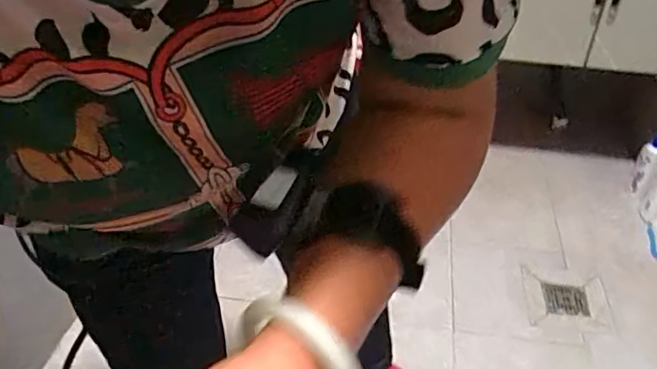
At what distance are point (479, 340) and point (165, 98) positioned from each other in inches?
48.13

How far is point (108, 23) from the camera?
8.45 inches

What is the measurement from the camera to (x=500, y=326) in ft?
4.418

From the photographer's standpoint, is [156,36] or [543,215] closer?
[156,36]

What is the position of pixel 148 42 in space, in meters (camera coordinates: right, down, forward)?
(-0.075, -0.059, 0.237)

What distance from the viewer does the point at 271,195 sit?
0.315 meters

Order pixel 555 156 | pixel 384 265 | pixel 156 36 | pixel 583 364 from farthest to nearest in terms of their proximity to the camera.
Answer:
pixel 555 156 → pixel 583 364 → pixel 384 265 → pixel 156 36

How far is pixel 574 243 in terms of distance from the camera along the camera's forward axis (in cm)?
154.0

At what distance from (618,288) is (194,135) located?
1454mm

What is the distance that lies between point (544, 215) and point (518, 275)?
0.249 m

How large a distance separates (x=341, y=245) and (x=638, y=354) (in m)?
1.268

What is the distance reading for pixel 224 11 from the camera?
236 millimetres

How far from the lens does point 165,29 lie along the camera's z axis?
235 mm

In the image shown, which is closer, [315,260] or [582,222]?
[315,260]

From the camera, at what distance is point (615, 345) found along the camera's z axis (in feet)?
4.228

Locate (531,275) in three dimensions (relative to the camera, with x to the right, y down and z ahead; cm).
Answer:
(55.1, 24.7, 148.4)

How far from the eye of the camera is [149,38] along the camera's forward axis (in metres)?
0.235

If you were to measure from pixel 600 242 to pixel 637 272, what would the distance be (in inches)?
4.76

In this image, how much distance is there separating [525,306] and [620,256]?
32.7 centimetres

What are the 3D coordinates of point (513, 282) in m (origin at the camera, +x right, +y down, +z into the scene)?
(0.493, 0.262, 1.459)

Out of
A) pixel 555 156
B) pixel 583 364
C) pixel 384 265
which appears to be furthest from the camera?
pixel 555 156

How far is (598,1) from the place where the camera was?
4.501 ft

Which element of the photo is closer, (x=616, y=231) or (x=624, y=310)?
(x=624, y=310)
